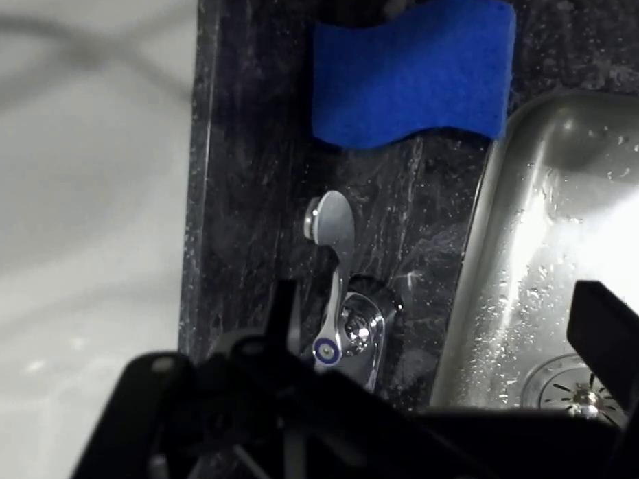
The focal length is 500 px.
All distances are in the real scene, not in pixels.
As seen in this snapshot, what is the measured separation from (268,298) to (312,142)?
11.0 centimetres

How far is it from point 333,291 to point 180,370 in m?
0.177

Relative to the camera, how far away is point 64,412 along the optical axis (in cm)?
22.8

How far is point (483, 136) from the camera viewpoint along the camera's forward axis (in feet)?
0.944

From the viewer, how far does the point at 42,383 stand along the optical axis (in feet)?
0.701

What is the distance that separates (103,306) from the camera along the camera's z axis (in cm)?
23.2

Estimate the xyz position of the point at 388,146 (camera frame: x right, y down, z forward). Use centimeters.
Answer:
(4.3, -5.8, 31.3)

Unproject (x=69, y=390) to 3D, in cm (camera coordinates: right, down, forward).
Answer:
(-11.0, 6.7, 22.7)

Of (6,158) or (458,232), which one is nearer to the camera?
(6,158)

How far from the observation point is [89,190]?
0.209m

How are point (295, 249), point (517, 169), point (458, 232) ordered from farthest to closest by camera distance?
point (517, 169)
point (295, 249)
point (458, 232)

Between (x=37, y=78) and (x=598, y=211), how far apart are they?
0.394 m

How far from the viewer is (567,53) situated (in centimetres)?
26.1

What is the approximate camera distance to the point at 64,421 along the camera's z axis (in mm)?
229

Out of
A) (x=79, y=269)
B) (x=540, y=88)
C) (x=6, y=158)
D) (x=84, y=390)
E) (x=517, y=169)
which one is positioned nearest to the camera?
(x=6, y=158)

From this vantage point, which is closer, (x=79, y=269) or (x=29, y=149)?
(x=29, y=149)

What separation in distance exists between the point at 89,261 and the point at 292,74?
157 mm

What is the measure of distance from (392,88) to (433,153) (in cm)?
4.7

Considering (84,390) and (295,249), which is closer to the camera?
(84,390)

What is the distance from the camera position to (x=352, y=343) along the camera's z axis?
30.2 centimetres

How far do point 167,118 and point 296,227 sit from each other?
0.138 meters

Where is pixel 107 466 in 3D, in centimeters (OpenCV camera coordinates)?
(-3.4, 3.7, 8.3)

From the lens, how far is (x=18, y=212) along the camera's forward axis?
0.609 ft
